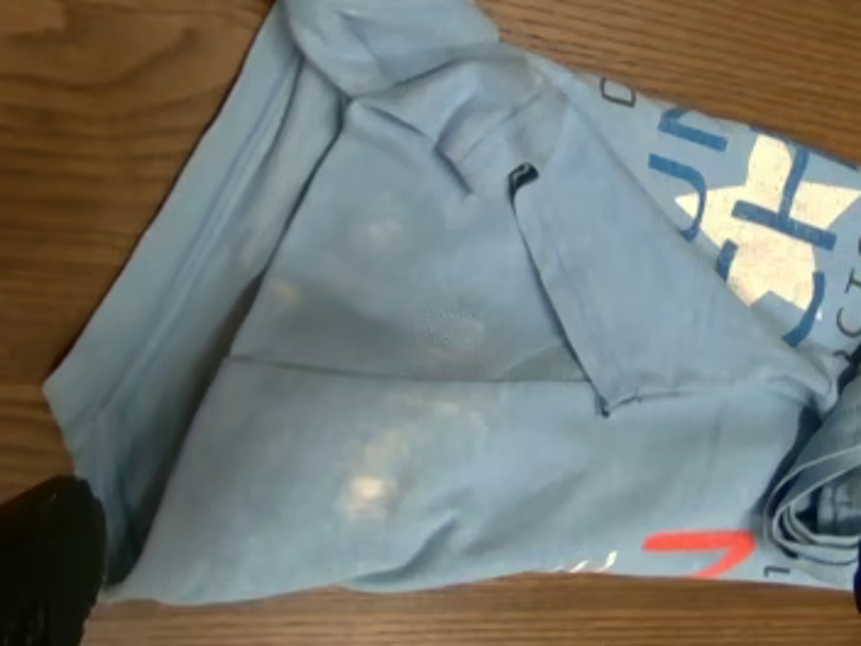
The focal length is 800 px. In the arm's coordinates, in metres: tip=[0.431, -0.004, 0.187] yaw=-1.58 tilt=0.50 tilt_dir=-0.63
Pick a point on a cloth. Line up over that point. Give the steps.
Cloth: at (524, 326)
Going straight down, the gripper lands at: (322, 312)
Offset right in the image ≈ 0.073 m
Offset up in the image ≈ -0.008 m
Image right, in the arm's axes = (cos(yaw), sin(yaw)) = (cos(-1.58), sin(-1.58)) = (-0.009, -1.000)
Image up, in the arm's axes = (-sin(yaw), cos(yaw)) = (1.000, -0.009)
Move = offset right × image right + offset up × image up = 0.073 × (-0.009, -1.000) + (-0.008) × (1.000, -0.009) = (-0.009, -0.073) m
New position = tip + move = (0.431, -0.004) + (-0.009, -0.073) = (0.422, -0.077) m
Distance to move = √((-0.009)² + (-0.073)²) = 0.074 m
Lined up before the move (within 0.02 m)? 0.074 ≥ 0.02, so no
